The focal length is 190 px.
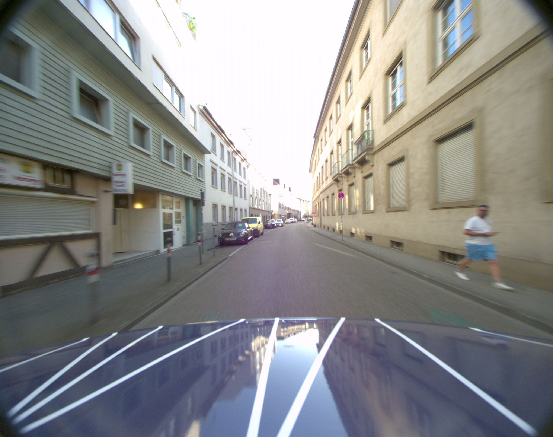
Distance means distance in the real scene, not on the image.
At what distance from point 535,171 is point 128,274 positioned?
10.5 metres

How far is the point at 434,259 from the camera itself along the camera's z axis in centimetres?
626

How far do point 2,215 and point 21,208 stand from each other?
344 mm

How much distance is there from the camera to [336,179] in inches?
646

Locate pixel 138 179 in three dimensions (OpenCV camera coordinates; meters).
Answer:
(-5.30, -1.57, 7.41)

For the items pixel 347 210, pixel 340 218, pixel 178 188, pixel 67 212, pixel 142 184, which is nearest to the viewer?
pixel 67 212

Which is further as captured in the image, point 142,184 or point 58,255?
point 142,184

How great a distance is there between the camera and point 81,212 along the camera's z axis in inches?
221

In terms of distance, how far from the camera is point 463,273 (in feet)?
13.8

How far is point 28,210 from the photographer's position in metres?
4.44

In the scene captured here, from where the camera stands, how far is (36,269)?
4.45m

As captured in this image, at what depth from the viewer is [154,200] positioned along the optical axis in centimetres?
921

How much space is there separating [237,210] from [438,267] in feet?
66.5

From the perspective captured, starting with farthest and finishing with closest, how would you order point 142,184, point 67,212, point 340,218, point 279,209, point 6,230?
1. point 279,209
2. point 340,218
3. point 142,184
4. point 67,212
5. point 6,230

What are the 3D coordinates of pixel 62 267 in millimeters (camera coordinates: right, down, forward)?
(-5590, 1208, 5051)

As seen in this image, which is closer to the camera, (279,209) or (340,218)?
(340,218)

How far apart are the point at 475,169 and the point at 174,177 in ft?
37.8

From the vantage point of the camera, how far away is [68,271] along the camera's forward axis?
5.14 meters

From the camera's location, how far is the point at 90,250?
578 cm

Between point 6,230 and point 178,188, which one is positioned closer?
point 6,230

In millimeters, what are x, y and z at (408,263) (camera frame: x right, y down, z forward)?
(5076, 1668, 7519)

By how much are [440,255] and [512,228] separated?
2122mm

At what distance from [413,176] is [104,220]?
1073 cm
